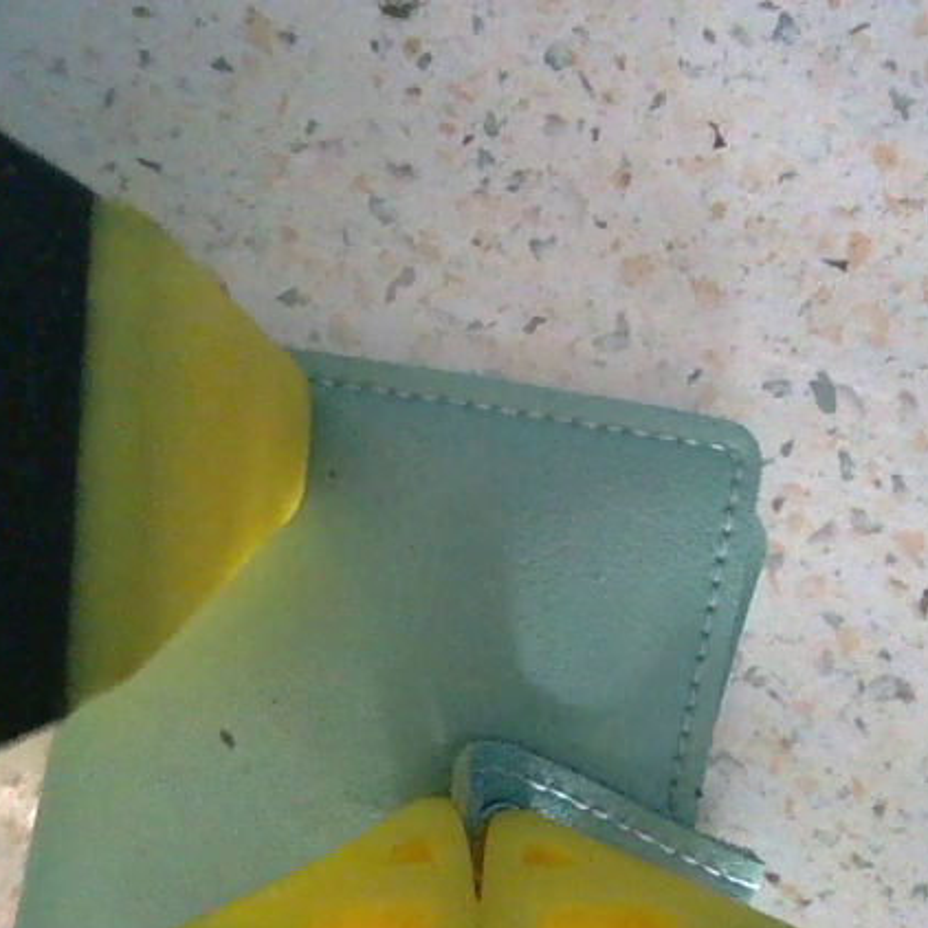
### Is the card holder located at (533,572) less than 0.073 m from where the fingers end? Yes or no?
yes

